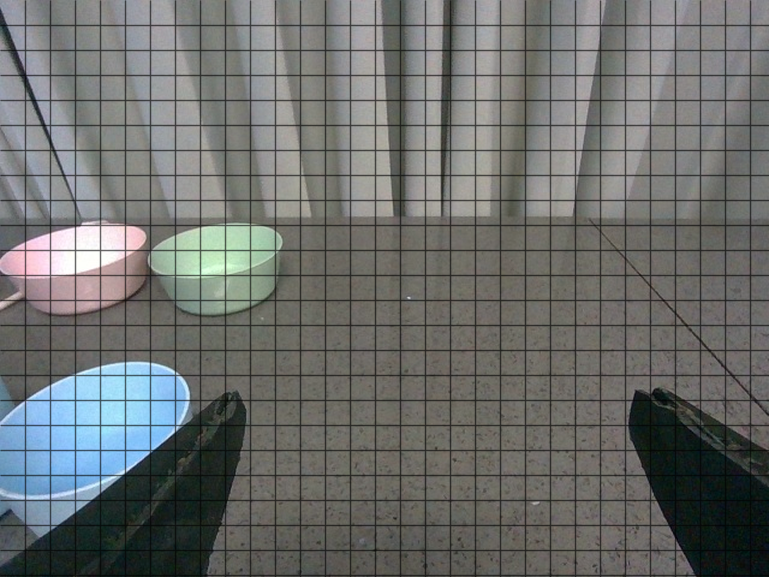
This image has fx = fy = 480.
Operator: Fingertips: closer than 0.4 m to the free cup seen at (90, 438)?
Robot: yes
